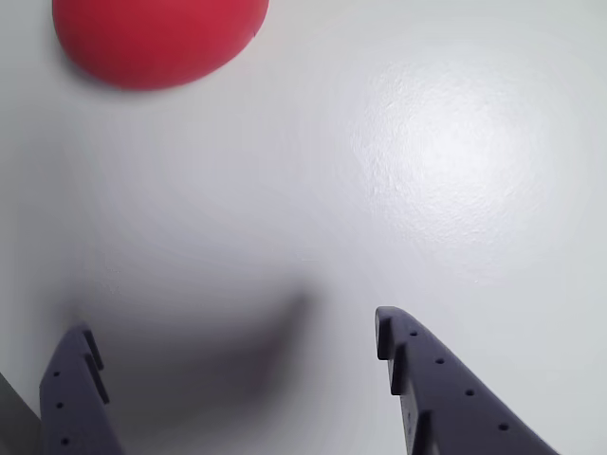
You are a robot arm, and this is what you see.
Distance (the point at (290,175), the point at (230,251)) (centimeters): 3.1
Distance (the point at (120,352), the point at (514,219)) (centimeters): 14.4
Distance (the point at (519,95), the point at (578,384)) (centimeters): 11.0
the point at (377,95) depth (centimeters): 16.3
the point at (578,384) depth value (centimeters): 17.2
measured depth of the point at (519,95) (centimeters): 16.5
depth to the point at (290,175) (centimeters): 16.4
